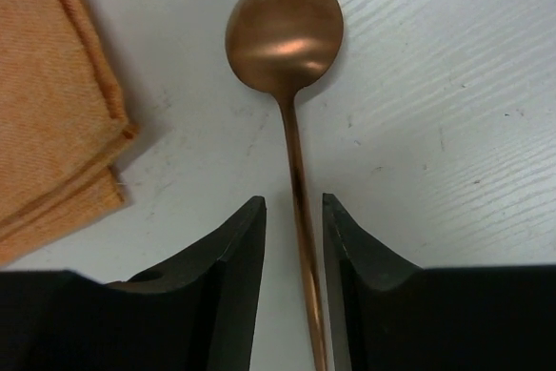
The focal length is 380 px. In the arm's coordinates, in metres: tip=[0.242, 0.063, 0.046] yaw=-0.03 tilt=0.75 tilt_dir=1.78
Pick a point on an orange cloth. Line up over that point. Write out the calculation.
Orange cloth: pixel (47, 114)
Going straight down, the gripper lands at: (301, 194)
Error right in the image ≈ -0.113 m
Error up in the image ≈ 0.035 m
Image right, in the arm's axes = (cos(yaw), sin(yaw)) = (cos(-0.03), sin(-0.03)) = (1.000, -0.030)
Image up, in the arm's axes = (-sin(yaw), cos(yaw)) = (0.030, 1.000)
Move = error right * image right + error up * image up = -0.113 * (1.000, -0.030) + 0.035 * (0.030, 1.000) = (-0.112, 0.038) m
Goal = tip + move = (0.242, 0.063) + (-0.112, 0.038) = (0.130, 0.101) m
Distance to move = sqrt((-0.112)^2 + 0.038^2) = 0.118 m
Lined up to begin with (within 0.02 m)? 0.118 >= 0.02, so no
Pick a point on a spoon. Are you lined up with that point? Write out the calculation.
Spoon: pixel (284, 33)
Going straight down, the gripper lands at: (301, 194)
Error right in the image ≈ -0.002 m
Error up in the image ≈ 0.065 m
Image right, in the arm's axes = (cos(yaw), sin(yaw)) = (cos(-0.03), sin(-0.03)) = (1.000, -0.030)
Image up, in the arm's axes = (-sin(yaw), cos(yaw)) = (0.030, 1.000)
Move = error right * image right + error up * image up = -0.002 * (1.000, -0.030) + 0.065 * (0.030, 1.000) = (0.000, 0.065) m
Goal = tip + move = (0.242, 0.063) + (0.000, 0.065) = (0.242, 0.128) m
Distance to move = sqrt(0.000^2 + 0.065^2) = 0.065 m
Lined up (within 0.02 m)? 0.065 >= 0.02, so no
